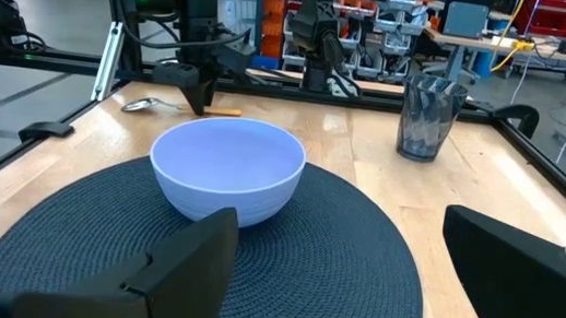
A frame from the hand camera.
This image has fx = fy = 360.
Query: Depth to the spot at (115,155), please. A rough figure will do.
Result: Approximately 47 centimeters
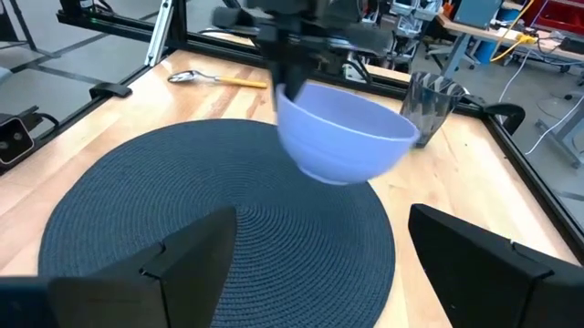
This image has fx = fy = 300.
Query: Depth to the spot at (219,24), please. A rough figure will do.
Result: Approximately 31 centimeters
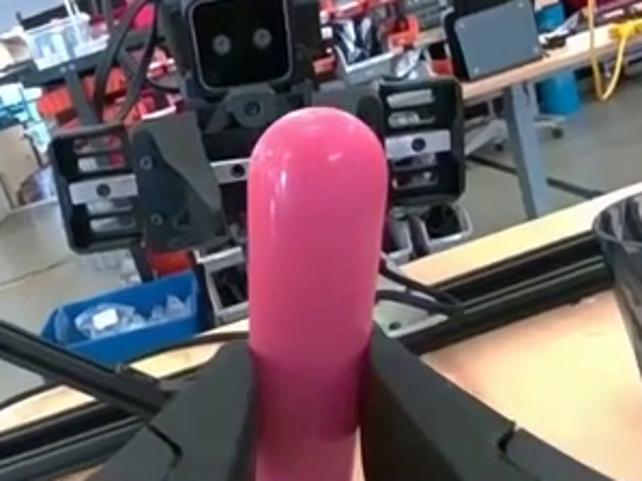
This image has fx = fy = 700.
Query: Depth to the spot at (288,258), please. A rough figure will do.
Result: Approximately 10 centimeters
